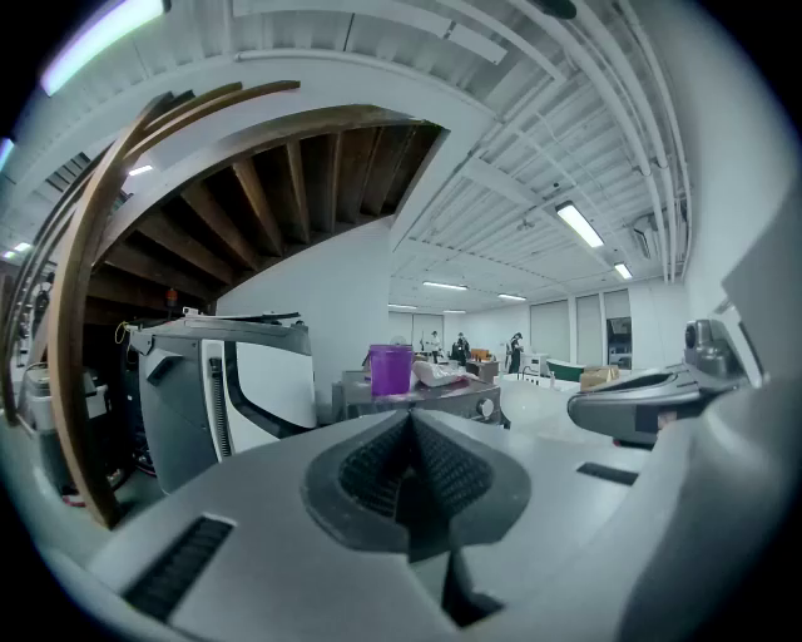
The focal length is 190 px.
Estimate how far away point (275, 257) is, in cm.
157.0
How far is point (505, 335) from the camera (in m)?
5.34
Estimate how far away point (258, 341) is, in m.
0.52
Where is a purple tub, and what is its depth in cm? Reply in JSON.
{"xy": [391, 370], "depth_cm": 61.8}
